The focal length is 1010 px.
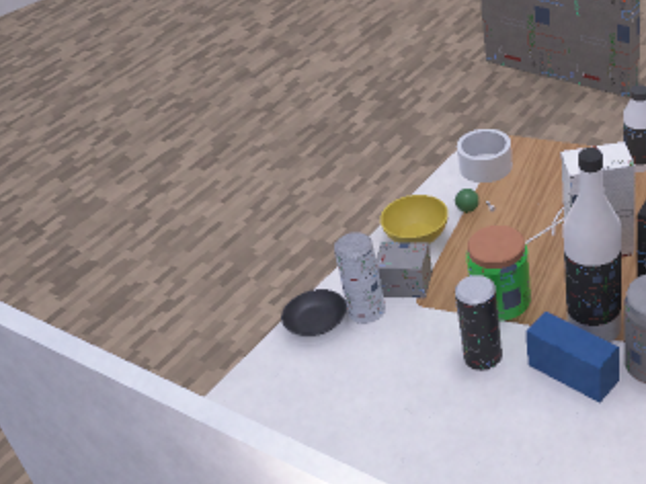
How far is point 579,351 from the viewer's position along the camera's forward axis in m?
1.273

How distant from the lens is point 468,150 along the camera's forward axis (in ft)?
5.688

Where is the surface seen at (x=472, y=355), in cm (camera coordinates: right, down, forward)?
(19.8, 15.4, 135.6)

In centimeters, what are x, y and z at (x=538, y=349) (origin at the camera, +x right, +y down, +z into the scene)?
(28.1, 14.5, 132.3)

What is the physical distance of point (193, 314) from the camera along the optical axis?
252.5cm

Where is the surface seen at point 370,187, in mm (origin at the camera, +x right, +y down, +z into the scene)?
(127, -146, 2783)

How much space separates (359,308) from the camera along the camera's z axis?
146.4 centimetres

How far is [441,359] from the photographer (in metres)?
1.404

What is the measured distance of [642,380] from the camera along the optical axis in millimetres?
1288

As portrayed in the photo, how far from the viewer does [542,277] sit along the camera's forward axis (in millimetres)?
1487

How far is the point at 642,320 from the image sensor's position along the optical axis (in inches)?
48.30

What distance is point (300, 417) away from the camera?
138.0 centimetres
